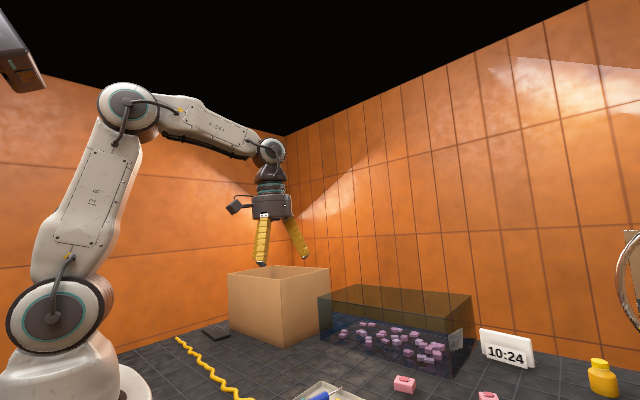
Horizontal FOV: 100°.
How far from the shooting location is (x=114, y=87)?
45.7 cm

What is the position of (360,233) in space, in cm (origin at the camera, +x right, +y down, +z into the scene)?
(36.0, 29.8, 239.3)

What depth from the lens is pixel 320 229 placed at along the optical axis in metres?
2.72

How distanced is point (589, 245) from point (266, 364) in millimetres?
1723

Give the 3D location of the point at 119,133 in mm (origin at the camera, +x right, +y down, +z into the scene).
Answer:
(-336, -111, 451)

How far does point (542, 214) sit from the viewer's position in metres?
1.55

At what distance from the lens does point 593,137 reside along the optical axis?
1.42m

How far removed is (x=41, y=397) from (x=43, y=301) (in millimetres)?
121

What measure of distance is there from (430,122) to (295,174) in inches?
59.67

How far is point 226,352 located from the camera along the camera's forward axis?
1275mm

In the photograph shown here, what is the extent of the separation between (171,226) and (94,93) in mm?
1076

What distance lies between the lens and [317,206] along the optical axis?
2762mm

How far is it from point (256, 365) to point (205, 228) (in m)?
1.50

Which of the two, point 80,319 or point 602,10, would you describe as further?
point 602,10

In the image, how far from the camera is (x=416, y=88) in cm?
208.3

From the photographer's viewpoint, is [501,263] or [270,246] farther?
[270,246]

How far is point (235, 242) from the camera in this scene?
2.54m

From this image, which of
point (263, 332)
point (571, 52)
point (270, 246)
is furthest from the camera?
point (270, 246)

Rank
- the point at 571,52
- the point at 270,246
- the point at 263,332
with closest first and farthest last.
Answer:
the point at 263,332 < the point at 571,52 < the point at 270,246

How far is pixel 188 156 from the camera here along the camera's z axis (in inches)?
91.58

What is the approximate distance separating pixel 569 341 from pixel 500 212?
756 mm

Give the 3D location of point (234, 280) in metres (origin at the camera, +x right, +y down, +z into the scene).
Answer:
(-0.499, 0.470, 1.572)

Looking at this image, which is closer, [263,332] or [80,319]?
[80,319]
